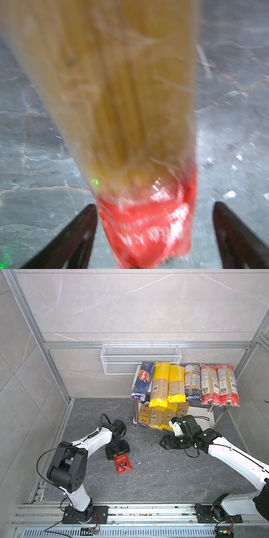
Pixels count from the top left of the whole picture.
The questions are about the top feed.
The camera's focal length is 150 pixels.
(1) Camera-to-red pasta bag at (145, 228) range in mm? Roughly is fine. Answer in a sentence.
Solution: From where the picture was taken, the red pasta bag at (145, 228) is about 93 mm away.
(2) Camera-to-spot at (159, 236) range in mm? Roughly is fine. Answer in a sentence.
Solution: From where the picture was taken, the spot at (159, 236) is about 96 mm away.
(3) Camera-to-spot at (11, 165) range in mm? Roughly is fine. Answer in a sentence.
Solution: From where the picture was taken, the spot at (11, 165) is about 120 mm away.
